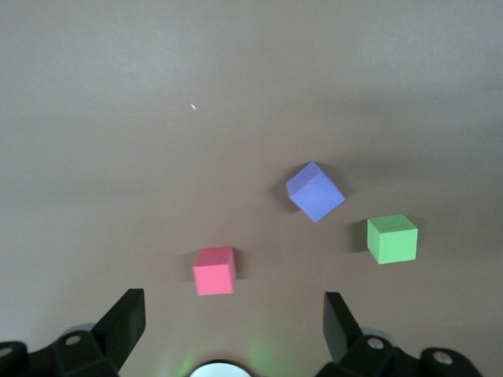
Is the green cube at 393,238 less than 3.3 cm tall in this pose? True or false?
false
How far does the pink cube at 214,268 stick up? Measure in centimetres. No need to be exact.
6
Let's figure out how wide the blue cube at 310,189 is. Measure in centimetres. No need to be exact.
8
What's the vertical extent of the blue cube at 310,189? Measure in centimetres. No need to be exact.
6
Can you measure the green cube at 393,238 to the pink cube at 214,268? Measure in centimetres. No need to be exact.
30
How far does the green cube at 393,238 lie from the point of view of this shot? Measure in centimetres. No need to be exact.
49
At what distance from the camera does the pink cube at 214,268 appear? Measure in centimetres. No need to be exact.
51
